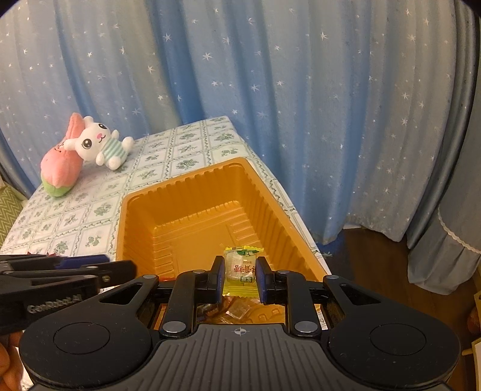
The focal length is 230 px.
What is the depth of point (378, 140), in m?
0.831
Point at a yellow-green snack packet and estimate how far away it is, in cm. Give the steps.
Pixel: (239, 260)
Edge pixels: (239, 296), (244, 246)
Apparent size = sqrt((244 - 239)^2 + (296 - 246)^2) = 50 px
True size ≈ 3.3 cm
Distance from the camera = focal length * true size / apparent size = 230 * 3.3 / 50 = 15.2 cm
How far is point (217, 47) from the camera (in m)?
0.590
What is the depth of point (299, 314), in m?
0.064
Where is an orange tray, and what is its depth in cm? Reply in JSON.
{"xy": [181, 222], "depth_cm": 37.3}
